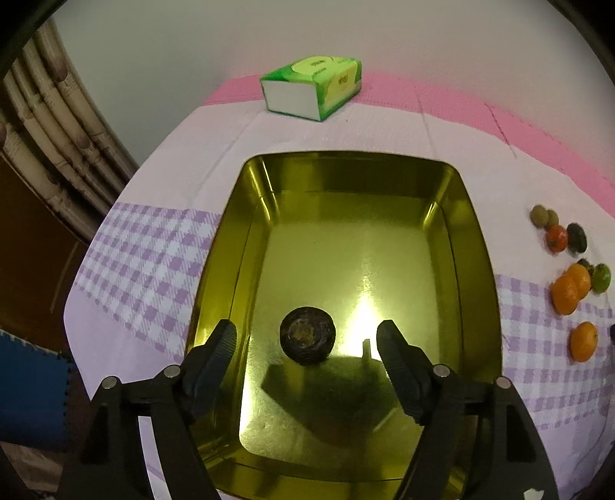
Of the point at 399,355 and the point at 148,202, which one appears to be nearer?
the point at 399,355

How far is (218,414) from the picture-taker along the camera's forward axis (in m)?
0.136

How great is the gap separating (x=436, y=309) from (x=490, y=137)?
11.92 inches

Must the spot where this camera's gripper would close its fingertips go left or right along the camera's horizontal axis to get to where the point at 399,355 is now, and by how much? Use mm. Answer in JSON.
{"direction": "right", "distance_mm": 38}

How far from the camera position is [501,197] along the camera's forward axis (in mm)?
191

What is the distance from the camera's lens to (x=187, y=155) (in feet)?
0.921

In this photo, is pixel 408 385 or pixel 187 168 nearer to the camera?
pixel 408 385

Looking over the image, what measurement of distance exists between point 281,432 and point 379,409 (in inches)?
2.62

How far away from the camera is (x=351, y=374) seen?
0.467ft

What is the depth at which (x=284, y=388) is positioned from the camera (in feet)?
0.469

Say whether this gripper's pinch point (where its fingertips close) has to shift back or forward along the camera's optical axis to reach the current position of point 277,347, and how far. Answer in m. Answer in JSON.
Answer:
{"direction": "forward", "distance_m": 0.026}

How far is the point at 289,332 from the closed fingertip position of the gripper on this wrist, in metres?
0.016

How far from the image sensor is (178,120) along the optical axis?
0.571 m

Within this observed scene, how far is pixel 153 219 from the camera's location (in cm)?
23.2

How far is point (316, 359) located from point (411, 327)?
0.232 ft

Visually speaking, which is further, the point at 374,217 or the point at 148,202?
the point at 148,202

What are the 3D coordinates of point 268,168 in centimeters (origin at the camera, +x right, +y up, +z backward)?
(-3.1, 7.9, -18.8)

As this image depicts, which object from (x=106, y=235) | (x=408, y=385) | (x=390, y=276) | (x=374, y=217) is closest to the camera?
(x=408, y=385)

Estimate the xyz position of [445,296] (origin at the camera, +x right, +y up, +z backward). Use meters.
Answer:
(0.106, -0.026, -0.157)

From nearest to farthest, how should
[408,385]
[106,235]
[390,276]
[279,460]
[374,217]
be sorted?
[408,385], [279,460], [390,276], [374,217], [106,235]

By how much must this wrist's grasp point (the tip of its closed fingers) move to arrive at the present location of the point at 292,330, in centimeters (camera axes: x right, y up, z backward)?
(-0.8, -0.7, -1.0)

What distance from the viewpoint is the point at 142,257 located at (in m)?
0.209

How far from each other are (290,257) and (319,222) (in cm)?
3.9

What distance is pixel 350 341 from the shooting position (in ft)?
0.500

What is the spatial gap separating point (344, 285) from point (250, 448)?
0.139m

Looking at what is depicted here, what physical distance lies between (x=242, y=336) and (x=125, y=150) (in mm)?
1086

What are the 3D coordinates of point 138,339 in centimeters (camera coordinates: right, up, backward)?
(-15.2, -7.0, -16.9)
